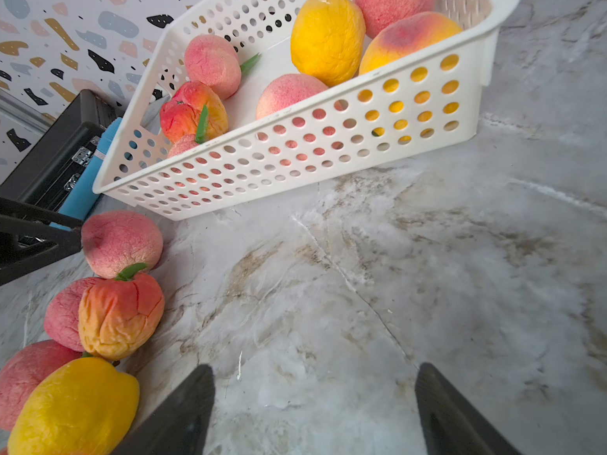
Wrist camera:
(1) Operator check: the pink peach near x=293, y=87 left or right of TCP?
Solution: left
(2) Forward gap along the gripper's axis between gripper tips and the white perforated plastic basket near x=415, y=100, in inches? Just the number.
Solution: 4.2
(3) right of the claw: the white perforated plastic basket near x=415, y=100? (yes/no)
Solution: yes
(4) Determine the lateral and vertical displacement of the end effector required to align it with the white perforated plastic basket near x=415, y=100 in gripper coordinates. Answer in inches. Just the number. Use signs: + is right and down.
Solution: 2.3, -3.2
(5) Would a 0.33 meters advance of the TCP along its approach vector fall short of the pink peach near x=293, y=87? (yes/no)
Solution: no
